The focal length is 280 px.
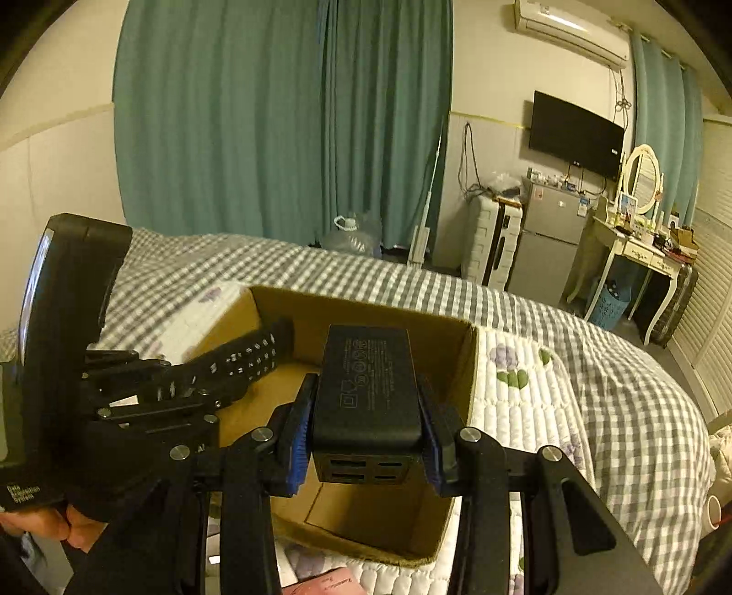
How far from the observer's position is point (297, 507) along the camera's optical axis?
20.6 centimetres

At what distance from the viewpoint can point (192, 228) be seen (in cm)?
109.5

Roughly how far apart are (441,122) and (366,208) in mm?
916

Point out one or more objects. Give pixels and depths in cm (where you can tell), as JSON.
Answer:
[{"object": "black power adapter", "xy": [366, 389], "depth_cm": 9.9}, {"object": "pink card", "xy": [325, 584]}]

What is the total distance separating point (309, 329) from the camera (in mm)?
287

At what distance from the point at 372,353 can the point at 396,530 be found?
193mm

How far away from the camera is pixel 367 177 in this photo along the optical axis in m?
2.051

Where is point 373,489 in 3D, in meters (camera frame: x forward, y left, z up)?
(0.225, -0.007, -0.171)

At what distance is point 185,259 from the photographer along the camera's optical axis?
18.03 inches

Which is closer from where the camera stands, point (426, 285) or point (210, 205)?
point (426, 285)

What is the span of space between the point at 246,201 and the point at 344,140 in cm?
105.0

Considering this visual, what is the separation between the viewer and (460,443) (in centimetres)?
7.1

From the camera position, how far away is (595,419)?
0.224 metres

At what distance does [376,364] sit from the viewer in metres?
0.112

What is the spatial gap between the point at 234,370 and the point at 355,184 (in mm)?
2180

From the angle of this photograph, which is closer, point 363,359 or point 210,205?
point 363,359

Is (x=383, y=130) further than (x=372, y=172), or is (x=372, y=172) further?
(x=372, y=172)

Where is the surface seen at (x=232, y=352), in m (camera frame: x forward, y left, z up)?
(0.182, 0.094, -0.032)
